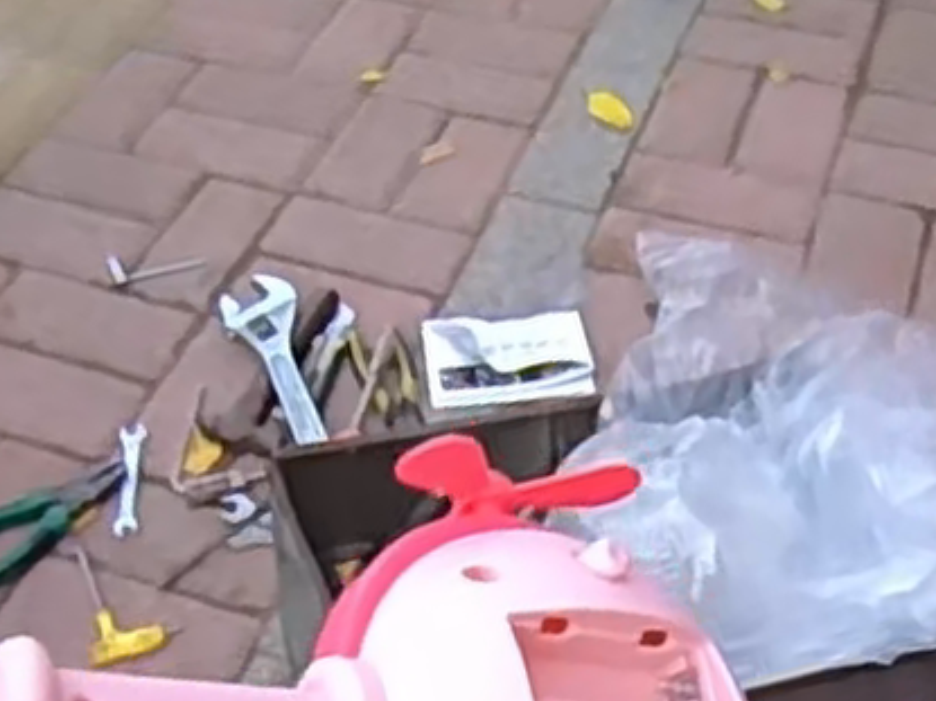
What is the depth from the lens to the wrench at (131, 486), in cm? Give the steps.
Edges: (134, 423), (125, 537)
True span parallel to the image plane ≈ 9.6 cm
Apparent span = √((134 − 125)² + (537 − 423)²) = 114 px
Focal length ≈ 1530 px
Distance from the camera = focal length × true span / apparent span = 1530 × 9.6 / 114 = 128.8 cm
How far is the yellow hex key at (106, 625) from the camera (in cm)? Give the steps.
Edges: (71, 550), (168, 643)
True span parallel to the image plane ≈ 10.3 cm
Apparent span = √((168 − 71)² + (643 − 550)²) = 134 px
Distance from the camera = focal length × true span / apparent span = 1530 × 10.3 / 134 = 117.6 cm
